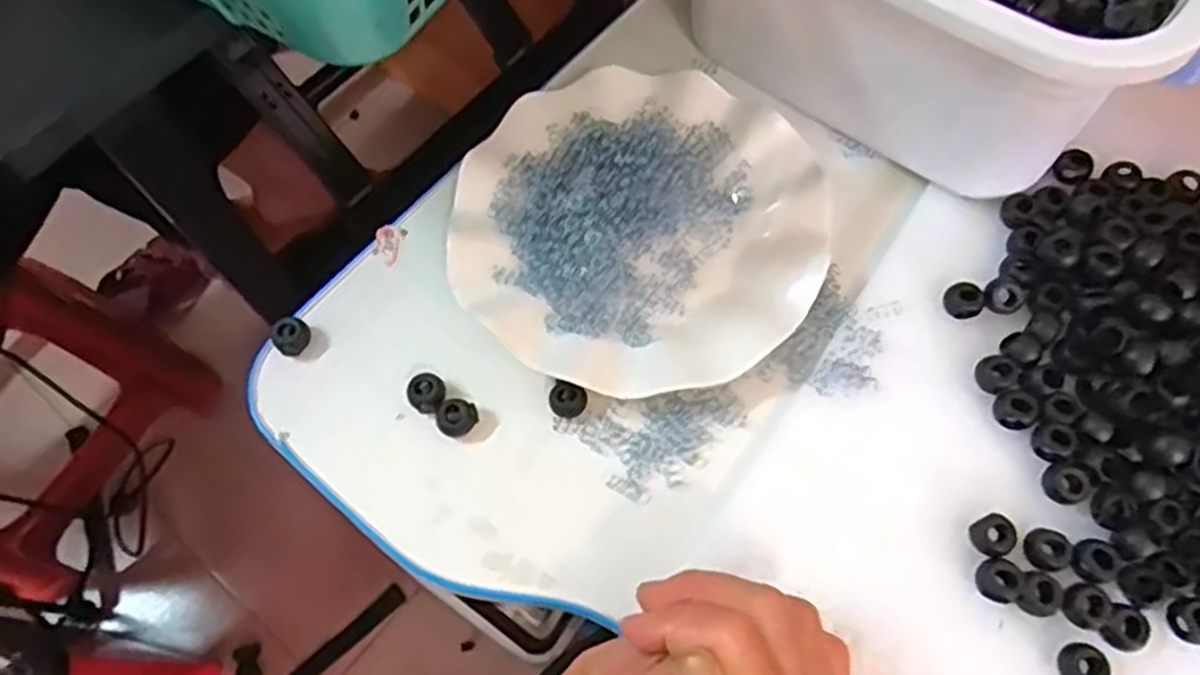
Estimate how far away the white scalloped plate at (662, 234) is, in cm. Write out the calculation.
Edges: (446, 232), (831, 232)
Physical size ≈ 19.7 cm
Size in the image = 831 - 446 = 385 px
Focal length ≈ 790 px
Depth = focal length × physical size / size in the image = 790 × 19.7 / 385 = 40.4 cm
